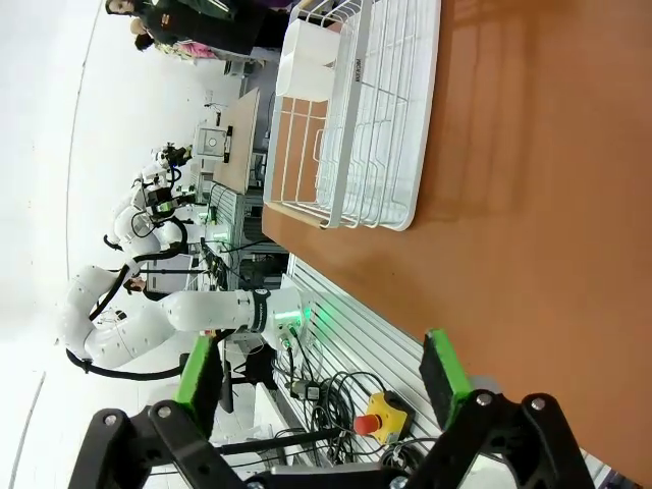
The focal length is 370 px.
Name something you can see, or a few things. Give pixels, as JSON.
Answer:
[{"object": "rack", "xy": [357, 122]}]

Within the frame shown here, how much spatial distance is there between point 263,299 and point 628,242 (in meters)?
0.915

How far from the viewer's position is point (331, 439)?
2.750ft

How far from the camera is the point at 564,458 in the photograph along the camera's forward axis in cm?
7.5

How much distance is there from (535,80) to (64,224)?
5.446 meters

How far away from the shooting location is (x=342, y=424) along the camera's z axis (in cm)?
82.5

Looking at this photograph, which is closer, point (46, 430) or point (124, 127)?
point (46, 430)

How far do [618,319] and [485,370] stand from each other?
0.179 meters

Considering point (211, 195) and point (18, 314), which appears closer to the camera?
point (211, 195)

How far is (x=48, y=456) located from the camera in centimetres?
213.1

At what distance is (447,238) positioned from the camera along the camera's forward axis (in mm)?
474

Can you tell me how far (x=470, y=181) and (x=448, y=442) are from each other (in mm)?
407

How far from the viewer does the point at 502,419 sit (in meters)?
0.099

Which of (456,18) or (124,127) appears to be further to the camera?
(124,127)

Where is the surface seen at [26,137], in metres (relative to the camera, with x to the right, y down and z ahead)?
(-4.177, -1.624, 3.714)

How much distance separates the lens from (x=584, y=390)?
279 millimetres

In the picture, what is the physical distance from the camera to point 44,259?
160.22 inches

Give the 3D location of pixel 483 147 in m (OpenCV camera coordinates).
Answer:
(0.196, -0.133, 0.420)
